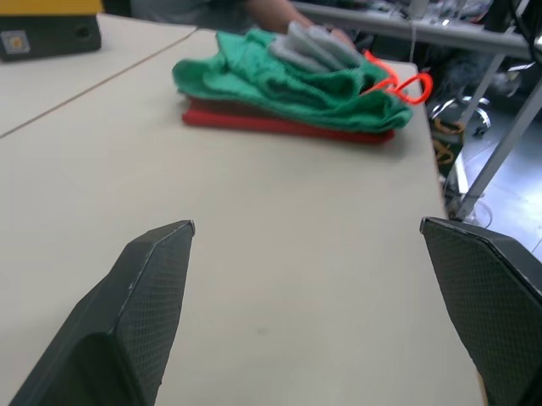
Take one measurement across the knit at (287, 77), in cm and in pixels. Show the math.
True size ≈ 21.3 cm
Edge pixels: (207, 58), (407, 106)
Size in pixels = √((407 - 207)² + (106 - 58)²) = 206 px
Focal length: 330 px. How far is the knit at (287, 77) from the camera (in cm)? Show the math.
Depth = focal length · true size / size in pixels = 330 · 21.3 / 206 = 34.1 cm
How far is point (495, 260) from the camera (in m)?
0.07
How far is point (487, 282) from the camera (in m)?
0.07
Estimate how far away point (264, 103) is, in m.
0.33
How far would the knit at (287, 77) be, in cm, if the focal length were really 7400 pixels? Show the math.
Depth = focal length · true size / size in pixels = 7400 · 21.3 / 206 = 765.1 cm
